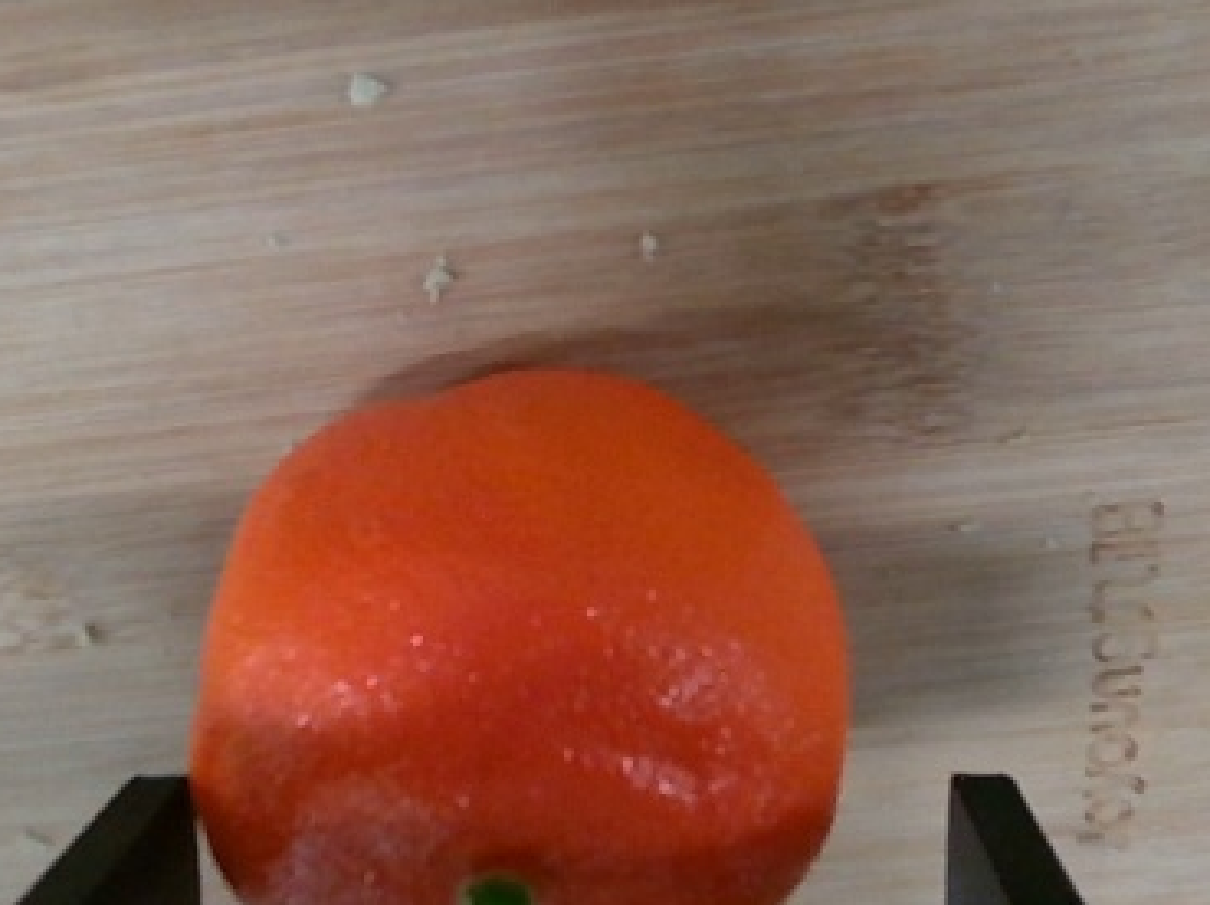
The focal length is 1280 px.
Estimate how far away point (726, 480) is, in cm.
13.9
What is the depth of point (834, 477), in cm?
17.0
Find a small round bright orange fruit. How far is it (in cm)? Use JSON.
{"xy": [526, 716], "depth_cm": 11.9}
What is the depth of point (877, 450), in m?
0.168
